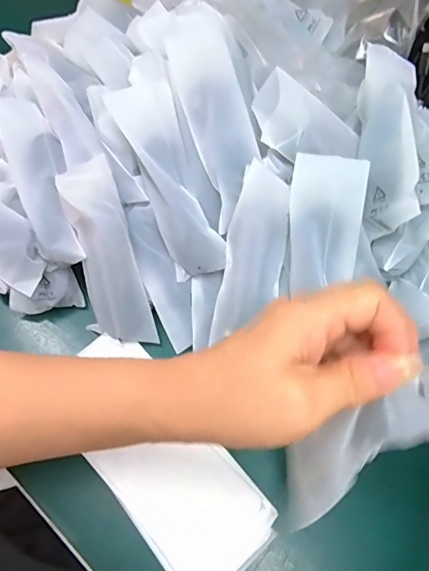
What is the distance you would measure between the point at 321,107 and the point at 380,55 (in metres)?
0.069

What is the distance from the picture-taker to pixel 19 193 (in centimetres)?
35.9

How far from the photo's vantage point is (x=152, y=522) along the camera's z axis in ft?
1.057

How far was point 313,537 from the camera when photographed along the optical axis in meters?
0.330

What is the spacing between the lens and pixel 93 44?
0.393 m

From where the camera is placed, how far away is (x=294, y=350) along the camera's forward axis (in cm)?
18.4

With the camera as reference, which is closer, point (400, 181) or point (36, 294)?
point (400, 181)

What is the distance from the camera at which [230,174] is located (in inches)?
13.34

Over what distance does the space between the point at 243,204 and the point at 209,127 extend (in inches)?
2.67

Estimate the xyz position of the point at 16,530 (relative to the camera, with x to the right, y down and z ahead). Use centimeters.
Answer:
(-16.5, 20.4, 36.7)

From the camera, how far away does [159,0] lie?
15.75 inches

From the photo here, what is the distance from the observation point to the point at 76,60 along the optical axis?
404 mm

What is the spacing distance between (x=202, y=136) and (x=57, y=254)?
0.475 ft

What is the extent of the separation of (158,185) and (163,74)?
0.086 m

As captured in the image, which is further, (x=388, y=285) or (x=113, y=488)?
(x=388, y=285)

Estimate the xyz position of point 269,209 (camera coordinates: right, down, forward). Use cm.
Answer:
(4.2, -5.7, 33.0)

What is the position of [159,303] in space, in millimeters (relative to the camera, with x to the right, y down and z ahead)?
(-45, 15, 360)

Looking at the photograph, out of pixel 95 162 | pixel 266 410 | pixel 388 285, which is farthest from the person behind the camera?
pixel 388 285

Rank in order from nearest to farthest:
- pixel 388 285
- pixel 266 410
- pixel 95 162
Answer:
pixel 266 410 → pixel 95 162 → pixel 388 285

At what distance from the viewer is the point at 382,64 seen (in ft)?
1.171

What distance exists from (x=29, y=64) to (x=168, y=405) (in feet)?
1.050

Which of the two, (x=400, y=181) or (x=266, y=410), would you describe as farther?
(x=400, y=181)

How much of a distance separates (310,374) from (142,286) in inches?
7.86
